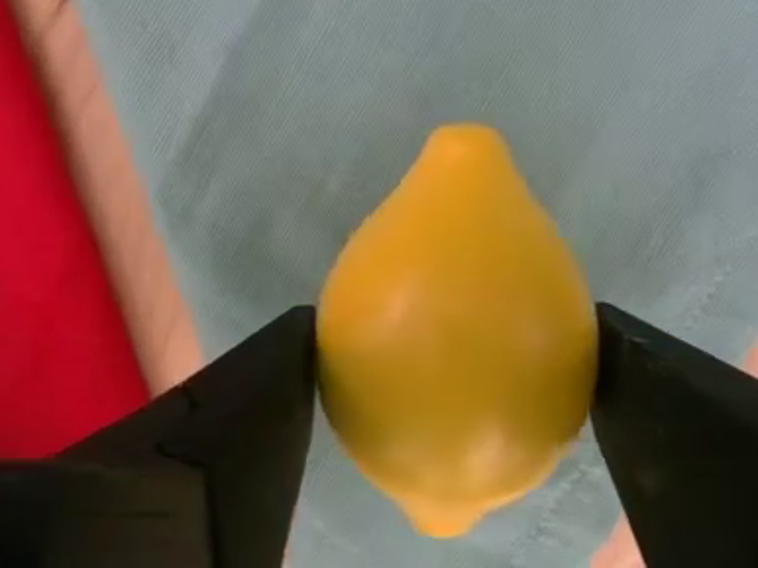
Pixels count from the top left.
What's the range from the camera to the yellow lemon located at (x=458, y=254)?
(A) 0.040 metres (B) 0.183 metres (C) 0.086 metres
(C)
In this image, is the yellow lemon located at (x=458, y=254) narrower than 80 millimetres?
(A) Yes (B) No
(A)
